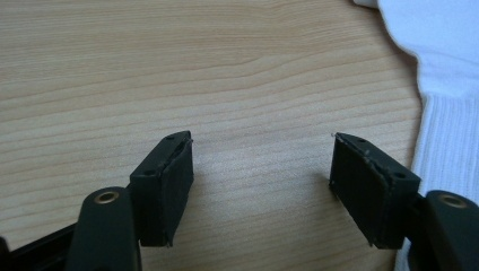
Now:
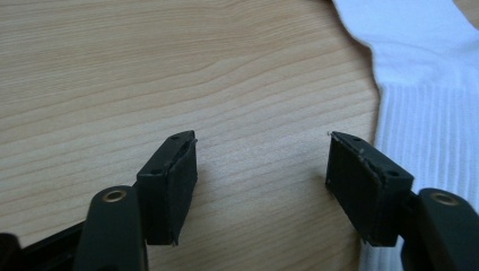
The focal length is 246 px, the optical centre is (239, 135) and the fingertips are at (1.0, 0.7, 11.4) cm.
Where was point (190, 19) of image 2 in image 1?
[236, 16]
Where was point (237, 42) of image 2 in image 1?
[282, 41]
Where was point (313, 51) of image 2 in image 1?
[357, 56]
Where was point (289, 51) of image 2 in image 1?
[332, 54]
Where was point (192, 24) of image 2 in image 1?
[238, 21]
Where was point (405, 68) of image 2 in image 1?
[451, 80]
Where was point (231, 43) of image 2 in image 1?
[275, 41]
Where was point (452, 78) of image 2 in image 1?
out of view
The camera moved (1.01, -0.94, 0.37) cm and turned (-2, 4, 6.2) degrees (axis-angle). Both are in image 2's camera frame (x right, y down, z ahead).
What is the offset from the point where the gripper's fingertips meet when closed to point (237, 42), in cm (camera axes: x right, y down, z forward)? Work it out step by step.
Match in image 1: (282, 41)
Lens distortion: small
Without the rotation = (282, 41) rotated by (2, -4, -6.2) degrees = (254, 29)
Parallax in x = 254 − 237 = 17 px
Pixels from centre = 254 − 239 = 15 px
Depth = (focal length × move right − pixels from centre × move ahead) / parallax = (246 × 1.01 − 15 × 0.37) / 17 = (248.46 − 5.55) / 17 = 242.91 / 17 = 14.3 cm
Right of the camera = (x − centre x) × depth / focal length = (237 − 239) × 14.3 / 246 = -0.1 cm
Down from the camera = (y − centre y) × depth / focal length = (42 − 135) × 14.3 / 246 = -5.4 cm
Offset = (right, down, depth) − fingertips = (-0.1, -5.4, 14.3) − (1.0, 0.7, 11.4) = (-1.1, -6.1, 2.9) cm
Between the fingers? no
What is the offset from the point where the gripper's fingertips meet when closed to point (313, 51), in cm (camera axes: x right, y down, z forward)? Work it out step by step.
Match in image 1: (357, 56)
Lens distortion: small
Without the rotation = (357, 56) rotated by (2, -4, -6.2) degrees = (328, 38)
Parallax in x = 328 − 313 = 15 px
Pixels from centre = 328 − 239 = 89 px
Depth = (focal length × move right − pixels from centre × move ahead) / parallax = (246 × 1.01 − 89 × 0.37) / 15 = (248.46 − 32.93) / 15 = 215.53 / 15 = 14.4 cm
Right of the camera = (x − centre x) × depth / focal length = (313 − 239) × 14.4 / 246 = 4.3 cm
Down from the camera = (y − centre y) × depth / focal length = (51 − 135) × 14.4 / 246 = -4.9 cm
Offset = (right, down, depth) − fingertips = (4.3, -4.9, 14.4) − (1.0, 0.7, 11.4) = (3.3, -5.6, 3.0) cm
Between the fingers? no
